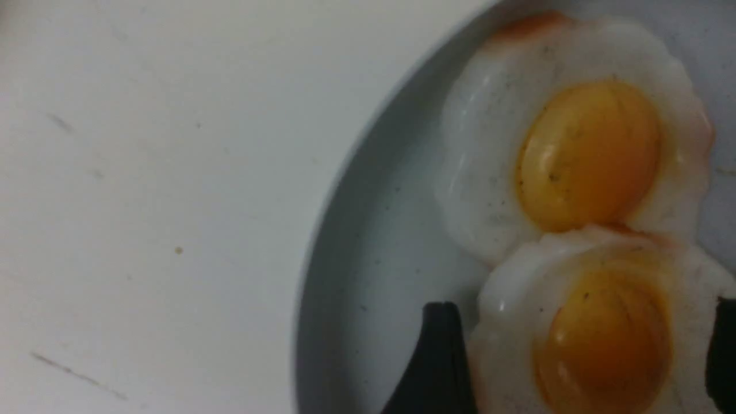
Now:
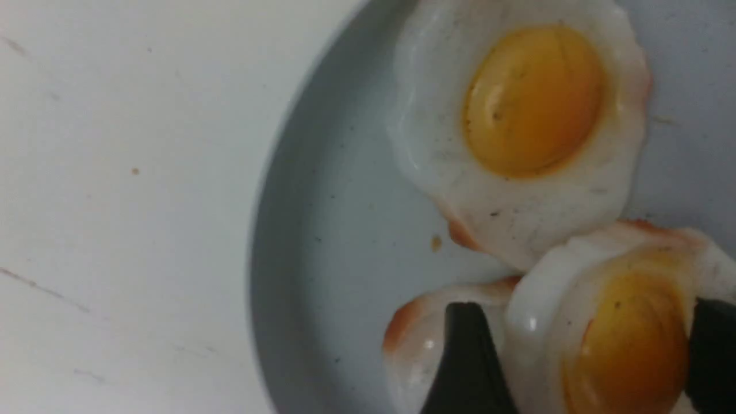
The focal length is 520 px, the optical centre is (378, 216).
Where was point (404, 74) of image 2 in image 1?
[454, 138]
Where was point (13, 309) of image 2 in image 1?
[50, 396]
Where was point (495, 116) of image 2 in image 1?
[552, 177]
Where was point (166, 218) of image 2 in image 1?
[208, 295]
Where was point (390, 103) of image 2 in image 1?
[440, 167]
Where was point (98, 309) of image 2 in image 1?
[137, 392]
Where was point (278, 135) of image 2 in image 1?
[322, 204]
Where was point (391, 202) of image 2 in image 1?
[441, 269]
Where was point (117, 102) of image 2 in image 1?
[158, 178]
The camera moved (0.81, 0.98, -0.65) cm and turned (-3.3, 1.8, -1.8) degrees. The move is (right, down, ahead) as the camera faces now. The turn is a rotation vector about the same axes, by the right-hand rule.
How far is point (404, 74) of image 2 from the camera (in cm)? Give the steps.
Match in image 1: (454, 138)
Lens distortion: small
Without the rotation = (454, 138) rotated by (3.3, -1.8, 1.8) degrees = (441, 110)
Shift in x = 441 - 404 = 37 px
Pixels from centre = 441 - 378 = 63 px
Depth = (focal length * move right - pixels from centre * move ahead) / shift = (520 * 0.81 - 63 * (-0.65)) / 37 = (421.2 - (-40.95)) / 37 = 462.15 / 37 = 12.5 cm
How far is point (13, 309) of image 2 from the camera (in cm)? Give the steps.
Match in image 1: (50, 396)
Lens distortion: small
Without the rotation = (50, 396) rotated by (3.3, -1.8, 1.8) degrees = (28, 356)
Shift in y = 356 - 309 = 47 px
Pixels from centre = 356 - 216 = 140 px
Depth = (focal length * move down - pixels from centre * move ahead) / shift = (520 * 0.98 - 140 * (-0.65)) / 47 = (509.6 - (-91)) / 47 = 600.6 / 47 = 12.8 cm
